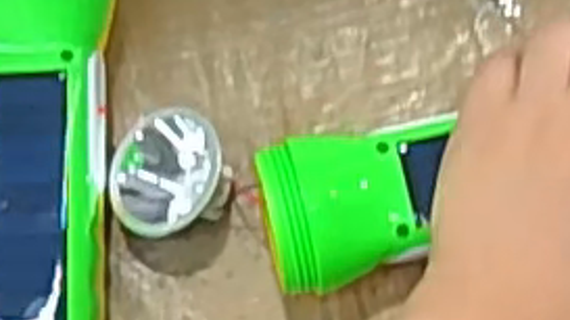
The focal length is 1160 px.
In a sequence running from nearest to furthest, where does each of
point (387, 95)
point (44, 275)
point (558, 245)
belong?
point (558, 245) → point (44, 275) → point (387, 95)

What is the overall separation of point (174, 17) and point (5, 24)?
69 millimetres

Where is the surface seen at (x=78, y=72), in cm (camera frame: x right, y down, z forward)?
(-6.9, -3.0, 39.3)

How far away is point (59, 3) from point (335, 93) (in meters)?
0.103

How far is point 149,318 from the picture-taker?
41.3 cm

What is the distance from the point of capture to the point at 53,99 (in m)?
0.390

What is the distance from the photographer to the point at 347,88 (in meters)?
0.425

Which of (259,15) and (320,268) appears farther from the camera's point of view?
(259,15)

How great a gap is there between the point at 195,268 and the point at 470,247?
0.369ft

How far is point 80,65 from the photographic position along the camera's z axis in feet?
1.291

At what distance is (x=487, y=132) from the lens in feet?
1.185

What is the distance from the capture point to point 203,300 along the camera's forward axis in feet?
1.355

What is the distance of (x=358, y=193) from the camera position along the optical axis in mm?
372

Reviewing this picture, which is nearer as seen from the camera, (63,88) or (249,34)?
(63,88)

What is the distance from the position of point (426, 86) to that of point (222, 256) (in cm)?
9.6

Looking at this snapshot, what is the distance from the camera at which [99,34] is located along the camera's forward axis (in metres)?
0.405

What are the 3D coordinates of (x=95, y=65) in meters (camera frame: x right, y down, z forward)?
(-0.065, -0.032, 0.399)

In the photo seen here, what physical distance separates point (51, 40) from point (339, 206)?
112 millimetres

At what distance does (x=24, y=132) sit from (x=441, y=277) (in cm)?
14.6

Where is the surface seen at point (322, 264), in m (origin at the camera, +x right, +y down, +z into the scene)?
(0.012, 0.033, 0.369)

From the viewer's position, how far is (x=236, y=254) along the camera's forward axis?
1.368ft

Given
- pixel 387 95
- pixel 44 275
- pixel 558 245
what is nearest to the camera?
pixel 558 245

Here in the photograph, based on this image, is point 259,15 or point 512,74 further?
point 259,15
